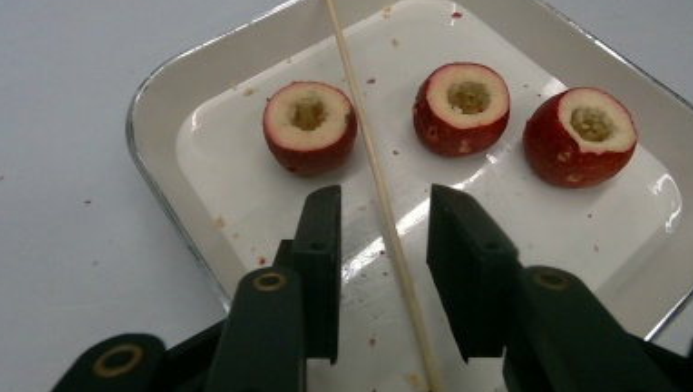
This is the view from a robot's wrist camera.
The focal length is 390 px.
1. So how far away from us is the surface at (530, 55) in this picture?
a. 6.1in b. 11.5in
a.
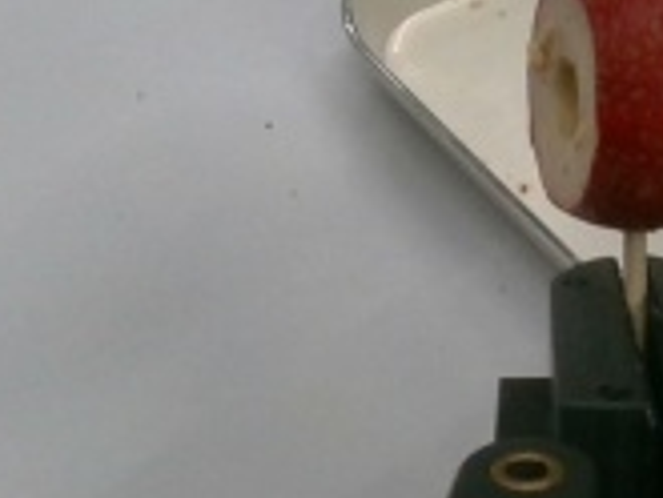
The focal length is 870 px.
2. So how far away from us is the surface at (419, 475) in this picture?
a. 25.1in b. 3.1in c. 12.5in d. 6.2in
d.
